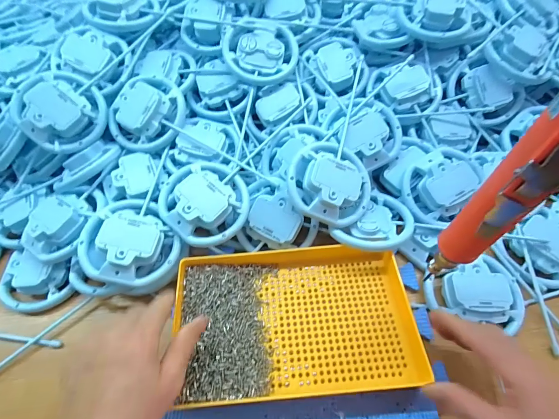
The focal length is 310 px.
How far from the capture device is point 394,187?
41.0 cm

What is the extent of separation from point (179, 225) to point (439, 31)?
439mm

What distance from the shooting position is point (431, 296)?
1.166 ft

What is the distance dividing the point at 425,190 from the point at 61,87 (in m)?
0.472

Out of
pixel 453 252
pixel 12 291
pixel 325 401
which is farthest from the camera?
pixel 12 291

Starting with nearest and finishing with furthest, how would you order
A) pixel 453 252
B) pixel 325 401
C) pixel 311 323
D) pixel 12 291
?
pixel 453 252, pixel 325 401, pixel 311 323, pixel 12 291

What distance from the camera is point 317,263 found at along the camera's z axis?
377mm

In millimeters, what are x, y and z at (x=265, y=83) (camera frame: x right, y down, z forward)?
(-20, -180, 439)

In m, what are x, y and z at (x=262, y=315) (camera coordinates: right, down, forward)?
(-0.018, 0.117, 0.341)

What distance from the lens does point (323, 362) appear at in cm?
31.4

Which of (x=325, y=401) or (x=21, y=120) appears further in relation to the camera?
(x=21, y=120)

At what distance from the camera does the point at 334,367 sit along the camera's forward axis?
1.024 ft

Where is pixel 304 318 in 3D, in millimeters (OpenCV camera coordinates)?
(27, 119, 340)

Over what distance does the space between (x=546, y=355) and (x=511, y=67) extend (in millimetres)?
363

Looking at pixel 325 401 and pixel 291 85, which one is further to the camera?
pixel 291 85

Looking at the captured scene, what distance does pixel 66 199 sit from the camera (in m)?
0.375

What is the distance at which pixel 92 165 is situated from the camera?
39.6 cm

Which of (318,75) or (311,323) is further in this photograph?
(318,75)

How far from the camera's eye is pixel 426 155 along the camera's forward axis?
1.321 feet

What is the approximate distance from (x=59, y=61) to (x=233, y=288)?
390 millimetres

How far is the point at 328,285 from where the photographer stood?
0.361 m

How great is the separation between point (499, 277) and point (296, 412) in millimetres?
262

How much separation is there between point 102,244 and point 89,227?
39 mm
